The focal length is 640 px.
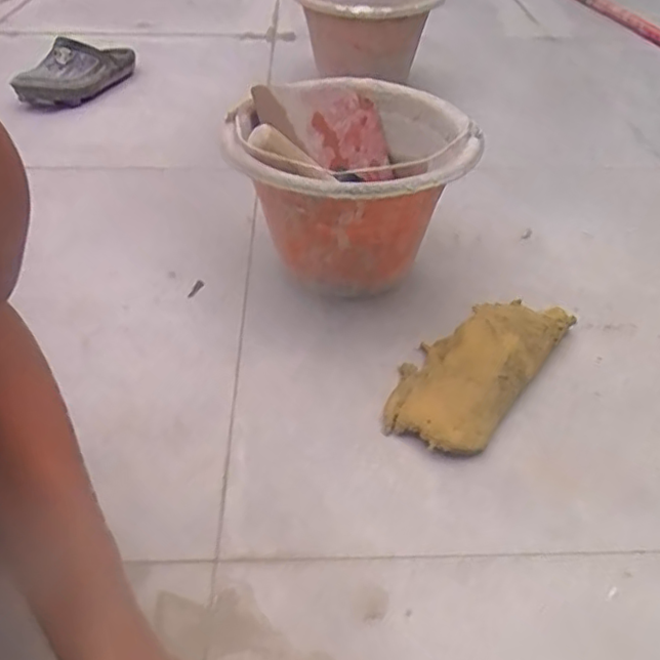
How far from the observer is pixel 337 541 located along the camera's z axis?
468 mm

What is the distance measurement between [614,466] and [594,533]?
0.071m

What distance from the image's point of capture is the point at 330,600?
0.437 m

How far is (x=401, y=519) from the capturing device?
483 mm

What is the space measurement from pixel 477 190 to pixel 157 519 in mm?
587

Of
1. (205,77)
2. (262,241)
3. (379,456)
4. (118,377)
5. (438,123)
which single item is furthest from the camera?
(205,77)

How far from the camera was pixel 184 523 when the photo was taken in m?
0.478

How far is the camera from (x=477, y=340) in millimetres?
581

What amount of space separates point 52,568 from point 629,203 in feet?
2.590

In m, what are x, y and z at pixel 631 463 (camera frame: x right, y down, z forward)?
(0.249, 0.111, 0.527)

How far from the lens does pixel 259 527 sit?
0.474m

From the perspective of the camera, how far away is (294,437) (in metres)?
0.536

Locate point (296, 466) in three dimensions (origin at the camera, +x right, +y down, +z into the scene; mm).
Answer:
(-27, 110, 514)

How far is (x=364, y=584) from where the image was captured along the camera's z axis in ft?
1.458

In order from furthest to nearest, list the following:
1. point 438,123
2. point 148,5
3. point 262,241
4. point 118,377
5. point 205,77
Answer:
point 148,5
point 205,77
point 262,241
point 438,123
point 118,377

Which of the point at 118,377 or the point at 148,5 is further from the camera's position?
the point at 148,5

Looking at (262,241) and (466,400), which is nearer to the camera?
(466,400)

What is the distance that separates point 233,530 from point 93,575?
0.163 m

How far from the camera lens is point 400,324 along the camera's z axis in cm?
65.0

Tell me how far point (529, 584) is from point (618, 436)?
0.571 ft

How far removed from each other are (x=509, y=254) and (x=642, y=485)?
1.040ft

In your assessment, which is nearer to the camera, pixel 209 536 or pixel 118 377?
pixel 209 536

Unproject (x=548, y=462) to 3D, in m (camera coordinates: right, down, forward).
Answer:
(0.180, 0.109, 0.525)
